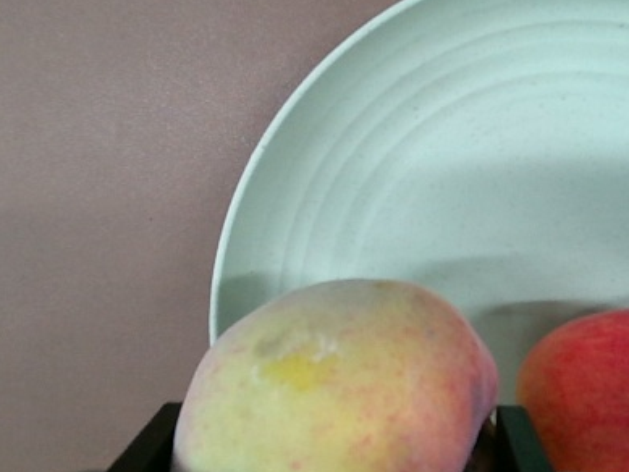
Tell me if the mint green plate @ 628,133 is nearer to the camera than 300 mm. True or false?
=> True
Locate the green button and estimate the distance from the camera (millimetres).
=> No green button in view, so I can't say.
